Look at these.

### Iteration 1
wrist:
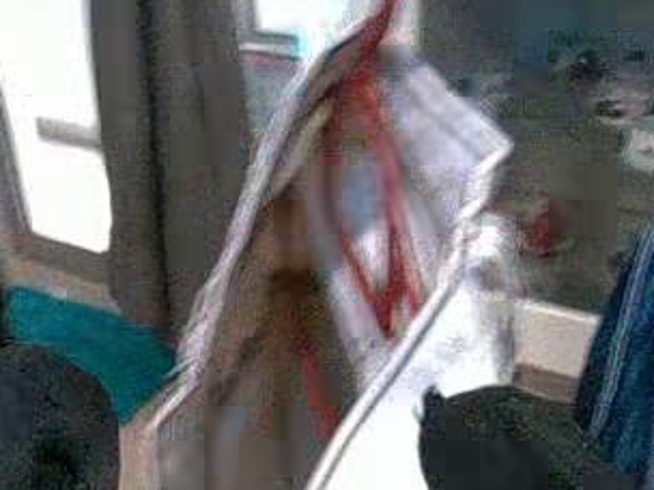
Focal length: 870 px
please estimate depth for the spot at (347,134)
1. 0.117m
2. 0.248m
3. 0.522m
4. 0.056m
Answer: 2.

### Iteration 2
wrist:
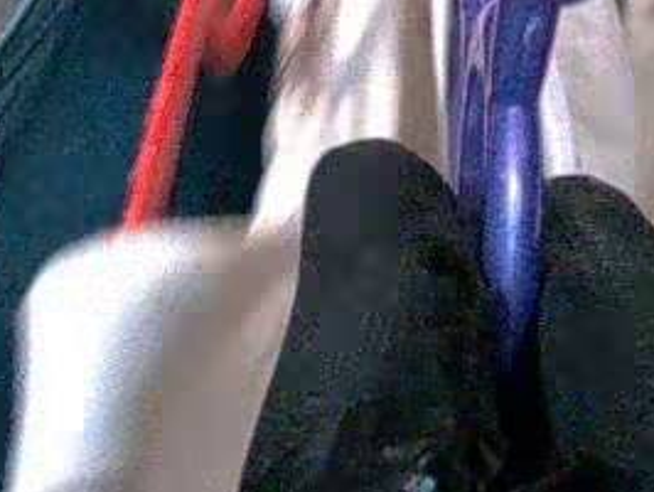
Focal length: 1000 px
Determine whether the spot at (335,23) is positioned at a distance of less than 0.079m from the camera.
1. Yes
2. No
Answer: 2.
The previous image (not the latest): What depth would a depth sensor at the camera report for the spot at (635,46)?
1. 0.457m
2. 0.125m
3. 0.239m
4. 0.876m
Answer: 4.
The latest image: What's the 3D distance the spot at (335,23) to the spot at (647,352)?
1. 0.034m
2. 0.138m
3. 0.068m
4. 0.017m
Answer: 2.
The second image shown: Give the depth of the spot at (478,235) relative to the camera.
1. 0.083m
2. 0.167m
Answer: 1.
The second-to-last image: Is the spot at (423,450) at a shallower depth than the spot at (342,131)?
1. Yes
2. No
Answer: 1.
